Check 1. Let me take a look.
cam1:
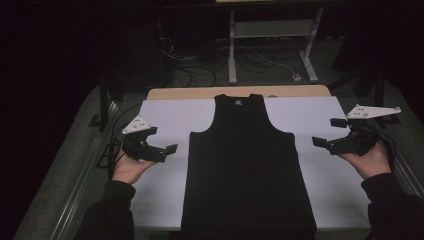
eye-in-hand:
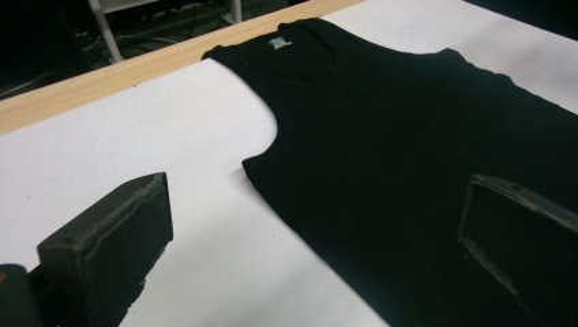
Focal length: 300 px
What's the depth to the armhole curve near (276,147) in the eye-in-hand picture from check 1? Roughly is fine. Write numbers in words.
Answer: two hundred eighty-eight millimetres
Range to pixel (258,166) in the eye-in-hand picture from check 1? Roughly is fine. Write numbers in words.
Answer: two hundred sixty-nine millimetres
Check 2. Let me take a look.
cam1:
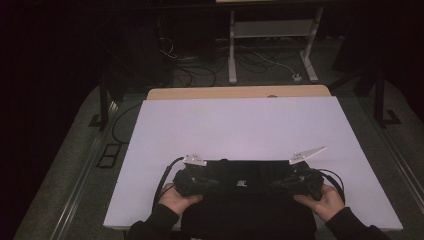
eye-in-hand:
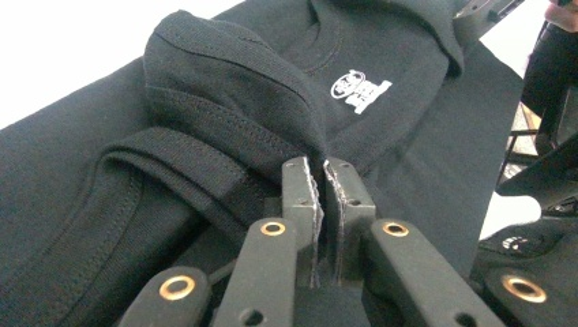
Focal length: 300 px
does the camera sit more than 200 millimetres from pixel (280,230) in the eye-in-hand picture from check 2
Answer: no
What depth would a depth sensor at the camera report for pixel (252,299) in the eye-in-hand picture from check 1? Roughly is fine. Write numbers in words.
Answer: two hundred two millimetres
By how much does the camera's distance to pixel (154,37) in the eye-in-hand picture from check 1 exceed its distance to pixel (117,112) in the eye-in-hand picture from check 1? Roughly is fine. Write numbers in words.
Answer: one thousand three hundred fifty-two millimetres
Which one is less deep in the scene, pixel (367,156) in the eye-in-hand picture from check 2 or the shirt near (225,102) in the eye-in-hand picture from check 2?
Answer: the shirt near (225,102) in the eye-in-hand picture from check 2
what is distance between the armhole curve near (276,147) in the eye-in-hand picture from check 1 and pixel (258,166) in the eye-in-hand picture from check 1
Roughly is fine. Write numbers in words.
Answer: thirty millimetres
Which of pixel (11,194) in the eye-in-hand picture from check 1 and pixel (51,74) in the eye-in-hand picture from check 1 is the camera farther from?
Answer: pixel (51,74) in the eye-in-hand picture from check 1
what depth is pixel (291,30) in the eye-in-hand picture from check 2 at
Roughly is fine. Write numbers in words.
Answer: one hundred eighty-nine millimetres
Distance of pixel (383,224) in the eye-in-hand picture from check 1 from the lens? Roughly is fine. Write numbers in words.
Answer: two hundred forty-two millimetres
